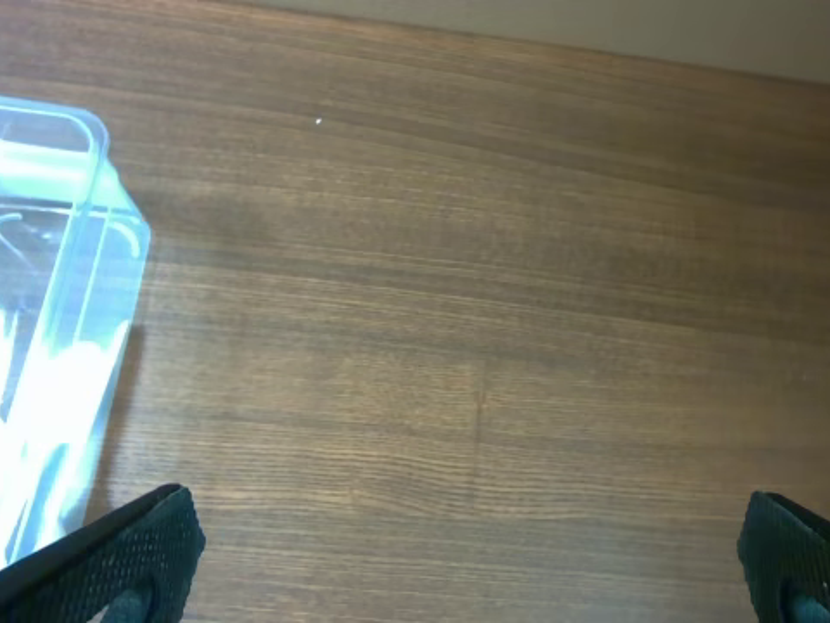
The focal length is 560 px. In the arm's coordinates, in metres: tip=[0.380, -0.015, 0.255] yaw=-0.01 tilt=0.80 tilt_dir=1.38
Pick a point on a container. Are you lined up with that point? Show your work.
Container: at (33, 227)
Going straight down, the gripper lands at: (389, 518)
Gap right in the image ≈ -0.241 m
Gap up in the image ≈ 0.175 m
Image right, in the arm's axes = (cos(yaw), sin(yaw)) = (cos(-0.01), sin(-0.01)) = (1.000, -0.010)
Image up, in the arm's axes = (-sin(yaw), cos(yaw)) = (0.010, 1.000)
Move = gap right · image right + gap up · image up = -0.241 · (1.000, -0.010) + 0.175 · (0.010, 1.000) = (-0.239, 0.177) m
New position = tip + move = (0.380, -0.015) + (-0.239, 0.177) = (0.141, 0.162) m
Length of the move = √((-0.239)² + 0.177²) = 0.297 m
Lined up (within 0.02 m)? 0.297 ≥ 0.02, so no
